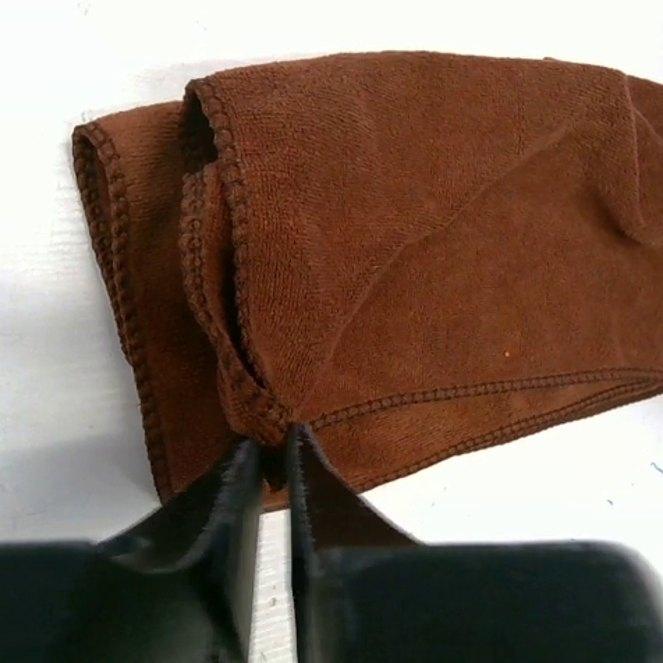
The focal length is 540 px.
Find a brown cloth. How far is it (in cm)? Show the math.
Position in the image: (424, 256)
Edges: (398, 53), (450, 455)
Size in pixels = sqrt((450 - 398)^2 + (455 - 53)^2) = 405 px
Real size: about 14.3 cm
Depth = focal length * real size / size in pixels = 540 * 14.3 / 405 = 19.1 cm
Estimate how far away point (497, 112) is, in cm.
18.6
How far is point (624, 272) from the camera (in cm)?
24.3
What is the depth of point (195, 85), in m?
0.14
